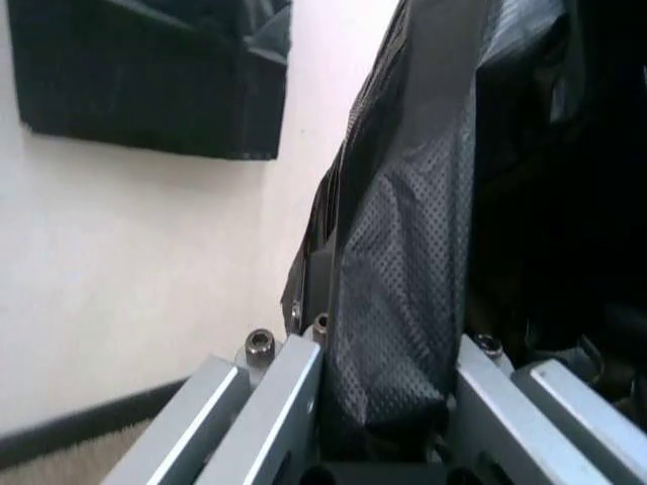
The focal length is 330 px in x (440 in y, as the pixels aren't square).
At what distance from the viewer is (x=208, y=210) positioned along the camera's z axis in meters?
0.535

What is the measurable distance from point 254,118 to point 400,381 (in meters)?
0.448

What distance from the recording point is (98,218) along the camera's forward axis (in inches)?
17.31

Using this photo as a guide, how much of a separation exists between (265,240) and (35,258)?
0.337 metres

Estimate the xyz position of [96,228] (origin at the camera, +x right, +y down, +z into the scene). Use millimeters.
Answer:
(-311, -18, 442)

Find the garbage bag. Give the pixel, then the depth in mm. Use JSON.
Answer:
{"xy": [404, 304], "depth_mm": 73}

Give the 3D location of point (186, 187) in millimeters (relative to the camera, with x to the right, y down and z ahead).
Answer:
(-209, -67, 498)

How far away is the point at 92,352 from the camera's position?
505 mm

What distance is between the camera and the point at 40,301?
43.5cm

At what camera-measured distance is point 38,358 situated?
46.0 cm

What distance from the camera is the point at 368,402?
0.245 ft

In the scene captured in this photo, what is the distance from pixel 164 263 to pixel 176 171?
11.9cm

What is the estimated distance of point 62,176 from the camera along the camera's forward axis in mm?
397

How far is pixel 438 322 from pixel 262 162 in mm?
520

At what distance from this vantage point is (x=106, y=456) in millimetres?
539

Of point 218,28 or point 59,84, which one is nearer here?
point 59,84

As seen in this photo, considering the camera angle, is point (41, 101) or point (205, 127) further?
point (205, 127)

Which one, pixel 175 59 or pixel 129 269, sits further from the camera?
pixel 129 269
